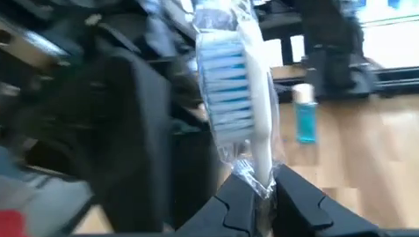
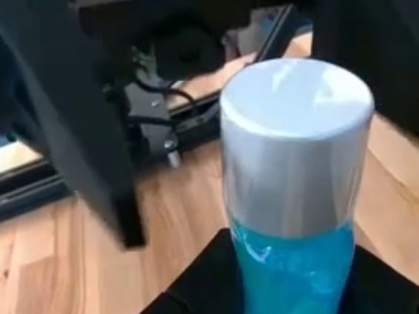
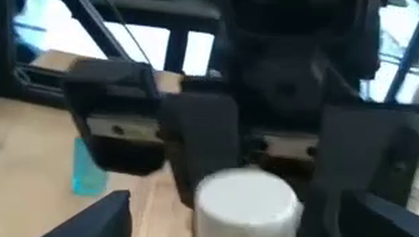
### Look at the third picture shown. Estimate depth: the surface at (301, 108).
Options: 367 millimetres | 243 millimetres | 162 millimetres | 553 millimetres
162 millimetres

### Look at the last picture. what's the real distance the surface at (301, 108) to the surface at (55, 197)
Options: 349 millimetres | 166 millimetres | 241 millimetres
349 millimetres

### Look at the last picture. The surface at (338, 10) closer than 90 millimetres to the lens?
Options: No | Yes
No

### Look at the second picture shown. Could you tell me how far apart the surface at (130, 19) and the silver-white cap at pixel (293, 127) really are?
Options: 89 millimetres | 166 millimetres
89 millimetres

